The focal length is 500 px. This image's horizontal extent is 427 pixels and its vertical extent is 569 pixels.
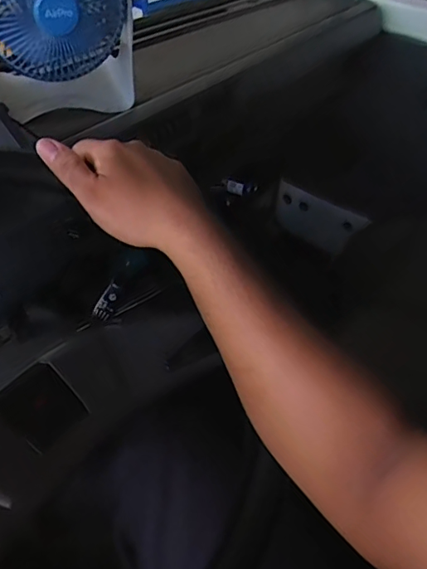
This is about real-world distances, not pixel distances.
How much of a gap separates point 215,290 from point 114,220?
0.095 m

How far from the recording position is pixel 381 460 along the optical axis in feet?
1.075

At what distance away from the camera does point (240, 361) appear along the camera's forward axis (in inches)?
14.78

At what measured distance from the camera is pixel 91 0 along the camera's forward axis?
2.022 ft

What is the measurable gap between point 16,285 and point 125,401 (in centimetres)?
29.7

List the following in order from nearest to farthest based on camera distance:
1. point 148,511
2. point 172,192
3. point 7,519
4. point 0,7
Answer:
1. point 7,519
2. point 172,192
3. point 148,511
4. point 0,7

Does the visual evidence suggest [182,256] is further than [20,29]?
No

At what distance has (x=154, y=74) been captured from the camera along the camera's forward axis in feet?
4.227

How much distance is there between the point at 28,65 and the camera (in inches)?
24.71

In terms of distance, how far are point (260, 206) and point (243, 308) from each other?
1374 mm

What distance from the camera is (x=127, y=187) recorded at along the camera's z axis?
1.223 ft

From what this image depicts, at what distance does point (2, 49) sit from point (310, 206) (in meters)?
1.142

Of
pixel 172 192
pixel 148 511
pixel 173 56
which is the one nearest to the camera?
pixel 172 192

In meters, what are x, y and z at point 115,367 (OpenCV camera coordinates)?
(-0.078, 0.066, 0.399)

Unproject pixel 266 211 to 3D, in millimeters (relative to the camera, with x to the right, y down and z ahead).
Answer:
(183, -251, 1703)

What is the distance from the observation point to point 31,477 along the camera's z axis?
0.342 meters

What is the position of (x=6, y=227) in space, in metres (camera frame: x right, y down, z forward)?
(-0.245, -0.067, 0.597)

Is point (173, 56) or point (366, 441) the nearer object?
point (366, 441)

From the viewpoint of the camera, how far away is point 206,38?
1.224 m

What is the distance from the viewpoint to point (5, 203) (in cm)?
59.1

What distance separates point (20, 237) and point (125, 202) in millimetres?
290

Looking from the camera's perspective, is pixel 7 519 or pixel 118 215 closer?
pixel 7 519

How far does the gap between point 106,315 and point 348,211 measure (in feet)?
3.843
